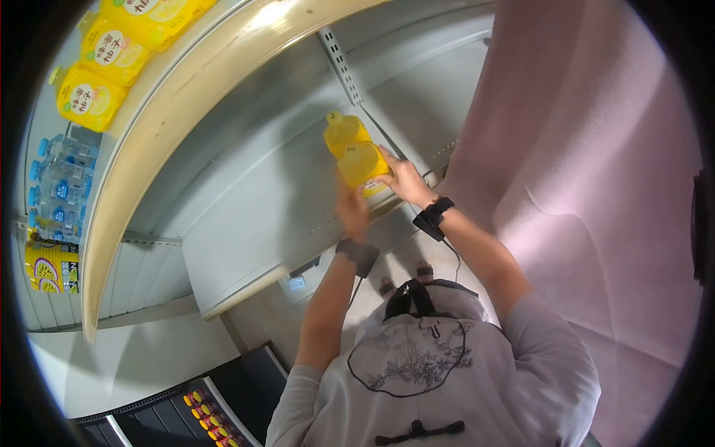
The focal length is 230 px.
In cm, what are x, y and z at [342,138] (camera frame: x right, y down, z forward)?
(-4.1, -18.8, 45.6)

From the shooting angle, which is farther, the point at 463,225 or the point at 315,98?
the point at 315,98

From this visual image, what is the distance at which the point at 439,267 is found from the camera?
4.110ft

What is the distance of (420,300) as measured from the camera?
1.412 feet

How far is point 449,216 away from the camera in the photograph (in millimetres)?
371

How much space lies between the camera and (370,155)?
43.2cm

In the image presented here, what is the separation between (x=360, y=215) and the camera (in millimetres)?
455

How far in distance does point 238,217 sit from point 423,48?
79.9 centimetres

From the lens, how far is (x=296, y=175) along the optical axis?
61.7 centimetres

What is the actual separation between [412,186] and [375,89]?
0.419m

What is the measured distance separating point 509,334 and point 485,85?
0.999ft

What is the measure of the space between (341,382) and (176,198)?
0.716 meters

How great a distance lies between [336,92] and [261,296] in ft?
4.888

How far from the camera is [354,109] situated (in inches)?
25.18

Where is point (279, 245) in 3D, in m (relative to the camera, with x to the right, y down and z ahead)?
(-0.234, 0.051, 0.626)

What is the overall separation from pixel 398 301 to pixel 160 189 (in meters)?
0.719

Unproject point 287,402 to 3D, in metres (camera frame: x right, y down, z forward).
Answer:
(-0.090, 0.211, 0.207)

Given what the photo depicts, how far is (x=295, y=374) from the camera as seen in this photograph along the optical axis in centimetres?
25.9

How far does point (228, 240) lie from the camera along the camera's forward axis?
0.684 metres
